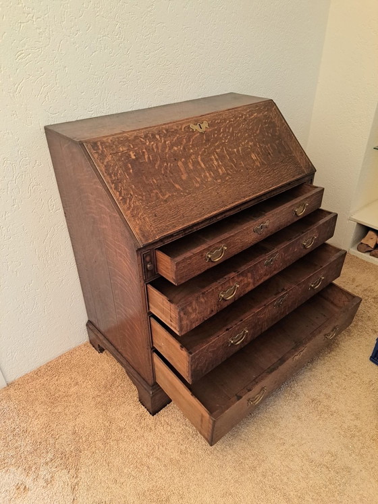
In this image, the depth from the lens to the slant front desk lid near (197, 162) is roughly 1.84 meters.
